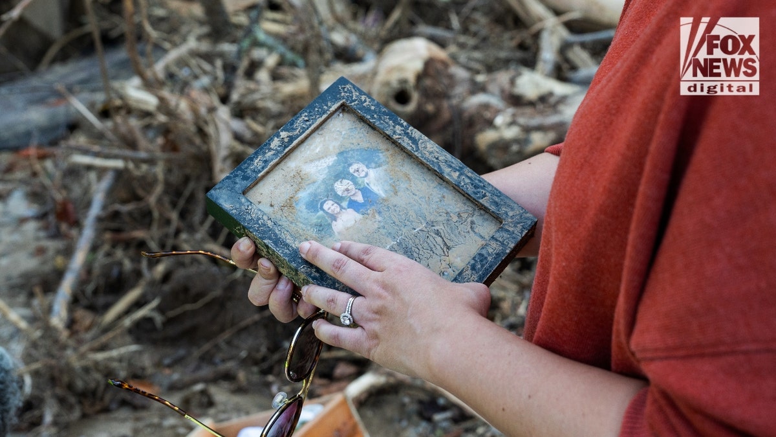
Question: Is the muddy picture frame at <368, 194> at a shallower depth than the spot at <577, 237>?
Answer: nope

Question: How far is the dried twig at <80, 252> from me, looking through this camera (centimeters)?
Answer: 134.5 centimeters

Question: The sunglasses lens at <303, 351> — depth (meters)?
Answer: 0.693 meters

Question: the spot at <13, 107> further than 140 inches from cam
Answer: nope

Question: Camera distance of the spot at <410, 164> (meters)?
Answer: 0.716 meters

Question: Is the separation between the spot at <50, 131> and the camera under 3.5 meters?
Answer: yep

